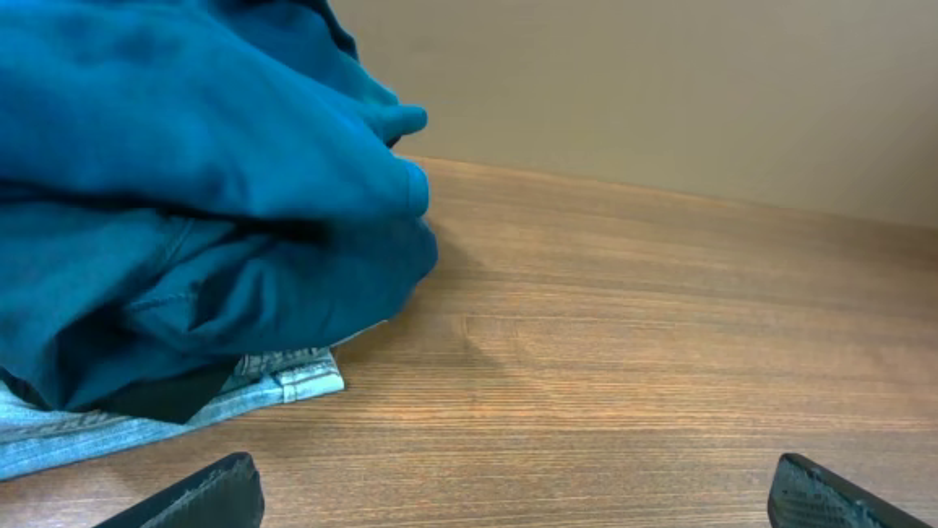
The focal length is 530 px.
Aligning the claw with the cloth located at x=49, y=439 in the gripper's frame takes 21 cm to the left and 9 cm down.
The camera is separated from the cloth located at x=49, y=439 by 23 cm.
